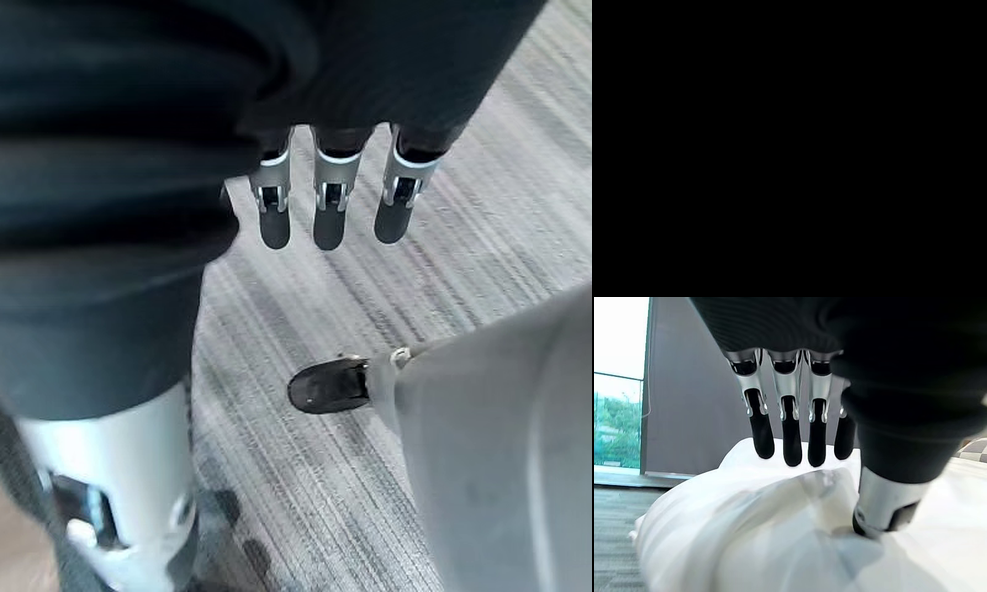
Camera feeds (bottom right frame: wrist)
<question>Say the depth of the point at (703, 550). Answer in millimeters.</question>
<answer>74 millimeters</answer>
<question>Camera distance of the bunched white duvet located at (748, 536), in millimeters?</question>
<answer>78 millimeters</answer>
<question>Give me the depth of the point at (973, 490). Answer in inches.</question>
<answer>8 inches</answer>
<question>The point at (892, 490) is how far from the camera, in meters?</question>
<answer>0.06 meters</answer>
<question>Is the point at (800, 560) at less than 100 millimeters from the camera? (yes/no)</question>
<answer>yes</answer>
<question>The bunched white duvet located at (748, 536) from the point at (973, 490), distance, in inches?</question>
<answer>10 inches</answer>
